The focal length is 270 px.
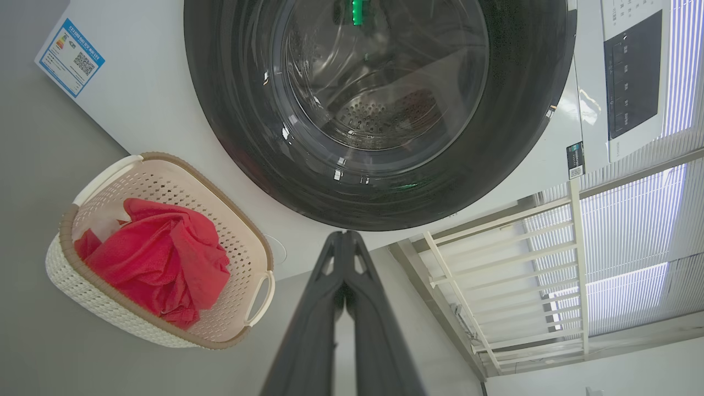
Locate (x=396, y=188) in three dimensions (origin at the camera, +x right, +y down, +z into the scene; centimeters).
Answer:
(8.1, -4.1, 49.7)

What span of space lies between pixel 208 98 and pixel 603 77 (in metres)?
0.558

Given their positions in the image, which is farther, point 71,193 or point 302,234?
point 302,234

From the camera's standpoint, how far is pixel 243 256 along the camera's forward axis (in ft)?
1.875

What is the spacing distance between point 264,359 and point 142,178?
1.577 ft

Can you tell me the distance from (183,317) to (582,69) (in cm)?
72.5

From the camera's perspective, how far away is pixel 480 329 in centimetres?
200.5

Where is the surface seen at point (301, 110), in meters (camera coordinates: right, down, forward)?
(-0.085, -0.166, 0.439)

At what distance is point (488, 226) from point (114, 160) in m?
1.636

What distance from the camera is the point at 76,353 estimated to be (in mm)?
332

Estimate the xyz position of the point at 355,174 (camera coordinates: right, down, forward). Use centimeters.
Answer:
(0.4, -6.7, 50.0)

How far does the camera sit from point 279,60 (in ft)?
1.309

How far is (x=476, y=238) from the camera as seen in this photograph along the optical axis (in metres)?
1.613

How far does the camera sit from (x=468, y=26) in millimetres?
343

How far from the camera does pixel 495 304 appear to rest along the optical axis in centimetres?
187.3

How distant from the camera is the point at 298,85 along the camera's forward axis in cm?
42.1

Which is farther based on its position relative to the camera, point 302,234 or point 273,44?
point 302,234

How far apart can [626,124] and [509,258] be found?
1.438m

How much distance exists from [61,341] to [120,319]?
7.0cm

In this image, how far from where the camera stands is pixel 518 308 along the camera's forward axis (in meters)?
1.868

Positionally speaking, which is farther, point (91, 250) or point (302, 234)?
point (302, 234)
